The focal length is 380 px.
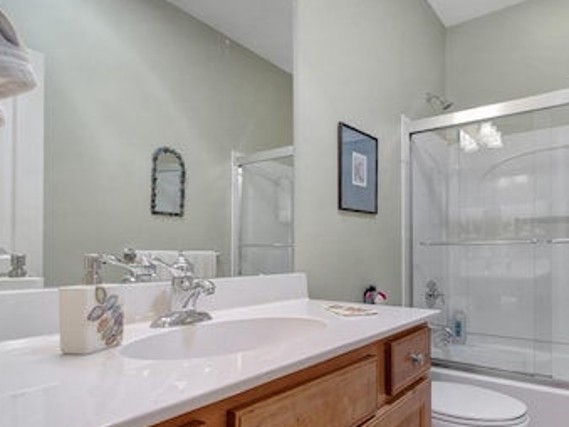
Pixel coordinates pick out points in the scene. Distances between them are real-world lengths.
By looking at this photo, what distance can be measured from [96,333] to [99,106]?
1.86 ft

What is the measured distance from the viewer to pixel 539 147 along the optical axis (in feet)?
6.69

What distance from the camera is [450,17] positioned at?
2563mm

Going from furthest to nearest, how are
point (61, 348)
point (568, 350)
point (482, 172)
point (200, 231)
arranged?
point (482, 172)
point (568, 350)
point (200, 231)
point (61, 348)

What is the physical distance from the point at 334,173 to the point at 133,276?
2.87 feet

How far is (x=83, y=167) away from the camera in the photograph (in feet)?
3.34

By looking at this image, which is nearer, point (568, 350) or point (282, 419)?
point (282, 419)

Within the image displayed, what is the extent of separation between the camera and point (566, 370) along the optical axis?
163 cm

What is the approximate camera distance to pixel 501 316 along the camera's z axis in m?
2.06

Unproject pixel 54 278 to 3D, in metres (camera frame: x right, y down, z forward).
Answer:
(-0.47, 0.15, 0.93)

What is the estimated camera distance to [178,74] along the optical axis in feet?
4.00

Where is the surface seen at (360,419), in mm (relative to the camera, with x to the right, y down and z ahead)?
(158, 421, 720)

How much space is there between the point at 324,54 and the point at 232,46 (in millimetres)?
435

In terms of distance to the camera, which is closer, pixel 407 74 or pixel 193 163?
pixel 193 163

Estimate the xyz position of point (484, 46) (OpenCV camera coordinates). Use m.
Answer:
(1.35, -1.10, 2.47)

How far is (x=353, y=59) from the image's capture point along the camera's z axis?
5.81 ft

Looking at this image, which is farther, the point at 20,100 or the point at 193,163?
the point at 193,163

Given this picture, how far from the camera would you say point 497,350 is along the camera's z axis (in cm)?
196

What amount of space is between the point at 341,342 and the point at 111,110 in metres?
0.80

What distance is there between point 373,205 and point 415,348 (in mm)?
967

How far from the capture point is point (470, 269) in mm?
2232

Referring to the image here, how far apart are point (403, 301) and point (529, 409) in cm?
82

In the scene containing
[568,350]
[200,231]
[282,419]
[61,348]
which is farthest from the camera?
[568,350]
